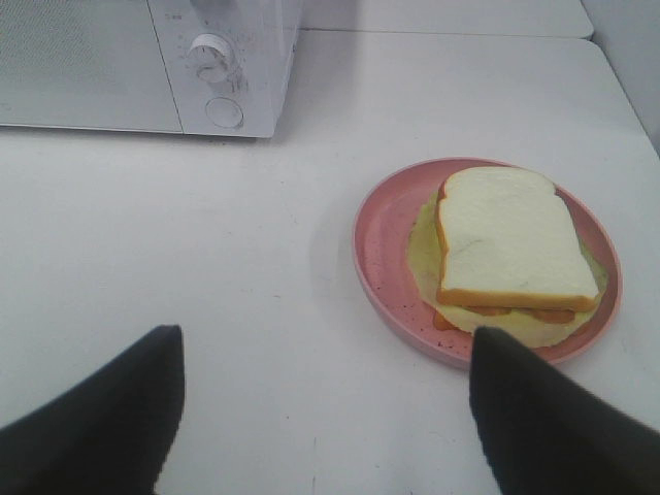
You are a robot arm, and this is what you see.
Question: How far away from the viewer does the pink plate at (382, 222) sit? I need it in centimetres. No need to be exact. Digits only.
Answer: 46

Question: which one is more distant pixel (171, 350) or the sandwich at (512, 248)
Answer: sandwich at (512, 248)

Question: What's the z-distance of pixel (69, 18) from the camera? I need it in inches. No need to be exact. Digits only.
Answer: 17

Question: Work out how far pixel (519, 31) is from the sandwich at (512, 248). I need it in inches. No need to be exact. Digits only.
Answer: 17

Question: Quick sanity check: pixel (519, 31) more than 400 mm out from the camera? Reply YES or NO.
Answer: YES

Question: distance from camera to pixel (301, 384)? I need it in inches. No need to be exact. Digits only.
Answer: 15

